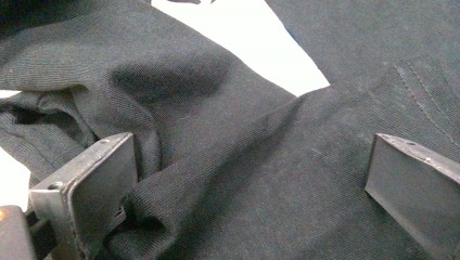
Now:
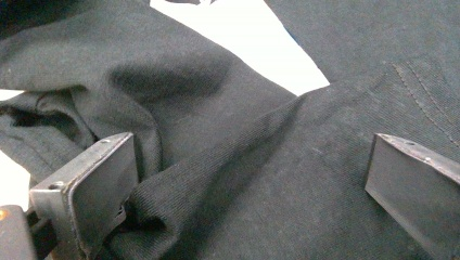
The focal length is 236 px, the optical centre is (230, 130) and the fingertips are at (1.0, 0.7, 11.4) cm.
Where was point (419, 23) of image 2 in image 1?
[421, 24]
